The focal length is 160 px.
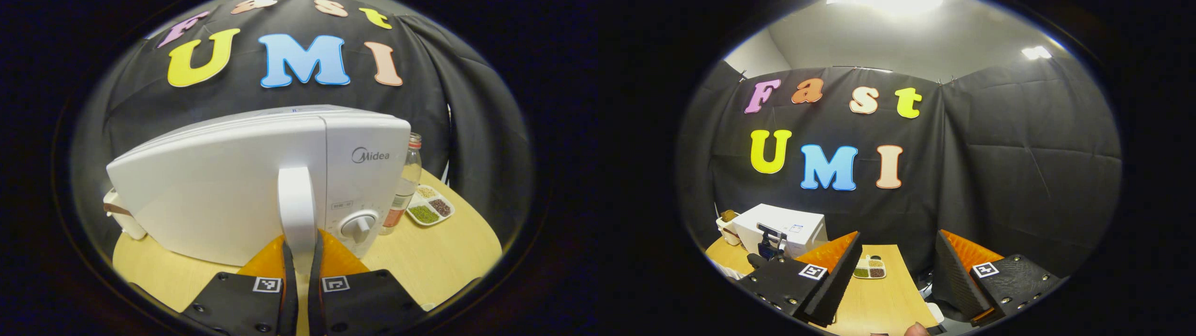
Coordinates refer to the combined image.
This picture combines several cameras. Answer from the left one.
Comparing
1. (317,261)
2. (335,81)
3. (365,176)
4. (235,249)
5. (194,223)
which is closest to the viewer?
(317,261)

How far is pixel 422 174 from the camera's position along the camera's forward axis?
0.460m

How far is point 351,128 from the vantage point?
0.317 ft

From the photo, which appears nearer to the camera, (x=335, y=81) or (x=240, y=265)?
(x=240, y=265)

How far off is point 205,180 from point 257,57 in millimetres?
605

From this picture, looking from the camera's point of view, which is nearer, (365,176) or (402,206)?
(365,176)

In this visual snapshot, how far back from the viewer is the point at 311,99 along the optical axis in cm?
56.2

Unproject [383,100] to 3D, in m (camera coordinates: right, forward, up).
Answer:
(0.394, 0.585, 0.366)

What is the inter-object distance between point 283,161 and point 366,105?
0.664 meters

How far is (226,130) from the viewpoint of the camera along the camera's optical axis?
0.097m

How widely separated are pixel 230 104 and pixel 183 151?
1.688 ft

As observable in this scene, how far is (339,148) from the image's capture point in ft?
0.337

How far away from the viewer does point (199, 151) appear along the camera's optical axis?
0.324 feet

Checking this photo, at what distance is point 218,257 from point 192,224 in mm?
91

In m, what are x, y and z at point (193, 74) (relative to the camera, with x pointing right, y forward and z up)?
(-0.427, 0.391, 0.428)

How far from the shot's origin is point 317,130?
97 mm

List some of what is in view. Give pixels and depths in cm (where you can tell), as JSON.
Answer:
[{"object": "white tray", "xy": [431, 206], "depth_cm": 28.6}, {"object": "pale wooden table", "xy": [443, 254]}, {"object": "white microwave oven", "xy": [264, 182], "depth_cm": 11.3}, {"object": "clear bottle", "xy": [407, 182]}]

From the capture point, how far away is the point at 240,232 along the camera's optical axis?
0.463 feet
